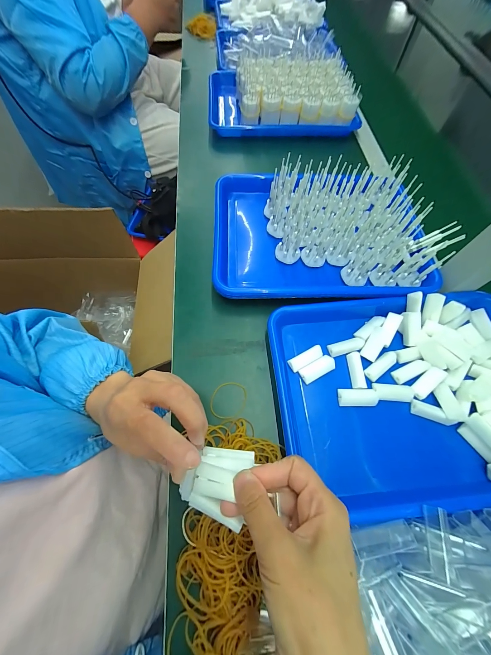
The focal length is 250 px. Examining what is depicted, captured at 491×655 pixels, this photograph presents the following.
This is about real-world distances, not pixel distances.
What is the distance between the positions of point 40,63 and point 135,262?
51.6 cm

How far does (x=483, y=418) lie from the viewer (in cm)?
28.9

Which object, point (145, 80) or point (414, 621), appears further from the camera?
point (145, 80)

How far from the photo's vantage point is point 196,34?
0.796 metres

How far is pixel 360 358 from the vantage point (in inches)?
13.28

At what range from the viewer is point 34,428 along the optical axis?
193mm

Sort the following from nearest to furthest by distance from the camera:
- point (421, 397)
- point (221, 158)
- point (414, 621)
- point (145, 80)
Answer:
1. point (414, 621)
2. point (421, 397)
3. point (221, 158)
4. point (145, 80)

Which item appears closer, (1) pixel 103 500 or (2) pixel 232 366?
(1) pixel 103 500

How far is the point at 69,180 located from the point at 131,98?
1.247 feet

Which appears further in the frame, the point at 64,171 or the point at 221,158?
the point at 64,171

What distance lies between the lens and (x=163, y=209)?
2.431 ft

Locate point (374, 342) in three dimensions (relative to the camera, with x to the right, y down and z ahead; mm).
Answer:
(173, 20, 338)

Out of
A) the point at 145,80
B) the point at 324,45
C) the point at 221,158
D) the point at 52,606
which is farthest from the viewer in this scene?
the point at 145,80

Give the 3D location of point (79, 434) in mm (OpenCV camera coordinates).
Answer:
(-148, 96, 226)

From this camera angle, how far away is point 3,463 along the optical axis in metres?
0.167

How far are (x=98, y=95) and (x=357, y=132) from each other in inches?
26.06

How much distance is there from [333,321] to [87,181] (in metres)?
1.057

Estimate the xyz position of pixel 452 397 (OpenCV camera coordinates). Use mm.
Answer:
(252, 85, 308)

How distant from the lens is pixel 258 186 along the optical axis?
457 mm

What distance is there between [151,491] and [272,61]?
0.875 metres

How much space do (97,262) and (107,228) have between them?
152 mm

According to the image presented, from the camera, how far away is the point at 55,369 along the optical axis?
0.858ft

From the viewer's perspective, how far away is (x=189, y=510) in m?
0.268
